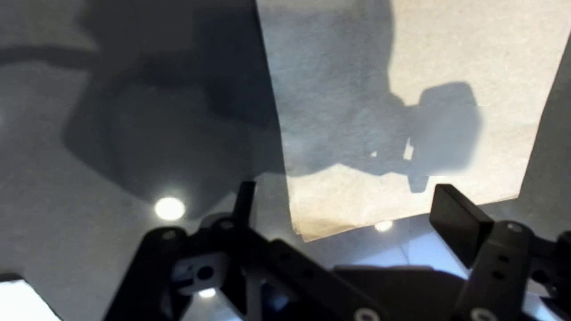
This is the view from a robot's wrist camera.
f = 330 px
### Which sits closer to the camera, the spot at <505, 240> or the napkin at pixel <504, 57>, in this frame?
the spot at <505, 240>

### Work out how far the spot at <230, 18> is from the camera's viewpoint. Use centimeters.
13.1 centimeters

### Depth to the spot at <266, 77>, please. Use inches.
5.7 inches

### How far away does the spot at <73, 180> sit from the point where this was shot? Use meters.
0.158 meters

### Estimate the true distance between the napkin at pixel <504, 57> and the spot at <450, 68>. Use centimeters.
2.5 centimeters

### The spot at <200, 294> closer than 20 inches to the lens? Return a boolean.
true

